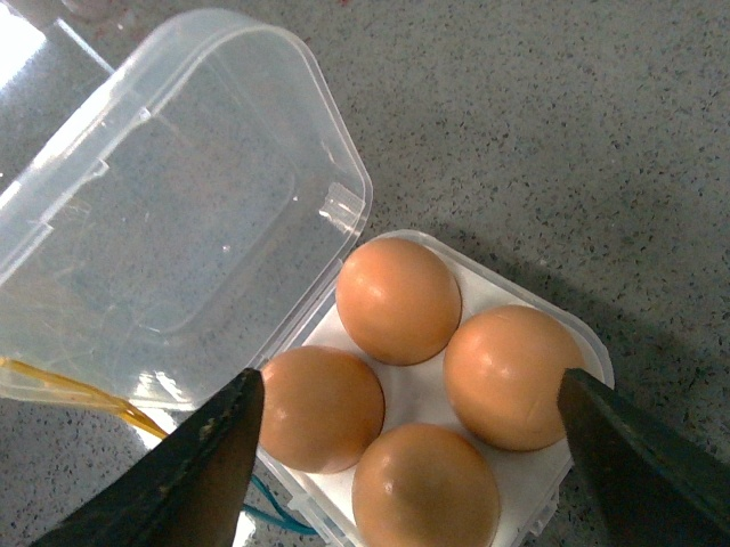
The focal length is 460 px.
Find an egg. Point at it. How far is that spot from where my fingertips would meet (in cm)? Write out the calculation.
Where the fingertips would meet: at (401, 381), depth ≈ 10.0 cm
Egg: at (323, 401), depth ≈ 13.9 cm
Forward = object depth − fingertip depth = 13.9 − 10.0 = 3.9 cm
Right of the fingertips ≈ -2.1 cm
Down from the fingertips ≈ 1.5 cm
Distance = √(forward² + right² + down²) = √(3.9² + (-2.1)² + 1.5²) = 4.7 cm
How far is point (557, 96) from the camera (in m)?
0.217
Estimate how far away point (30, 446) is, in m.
0.247
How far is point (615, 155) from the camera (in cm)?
19.5
